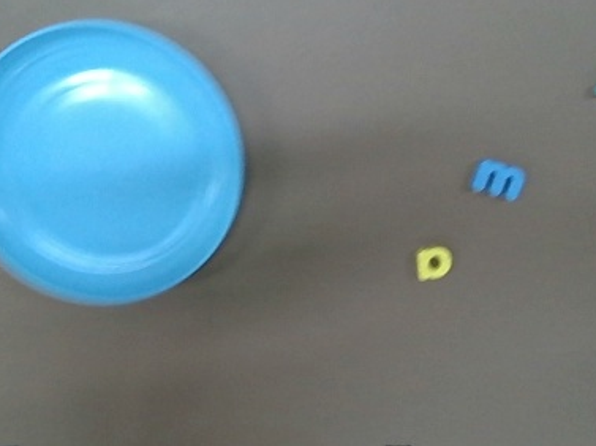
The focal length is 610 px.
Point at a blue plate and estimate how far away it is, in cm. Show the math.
Location: (97, 146)
Opposite edges: (97, 21), (97, 302)
Size in the image = 302 - 21 = 281 px
Real size ≈ 19.6 cm
Depth = focal length * real size / size in the image = 610 * 19.6 / 281 = 42.5 cm
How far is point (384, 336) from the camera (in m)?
0.49
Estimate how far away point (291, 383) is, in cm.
49.7
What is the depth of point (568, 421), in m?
0.52
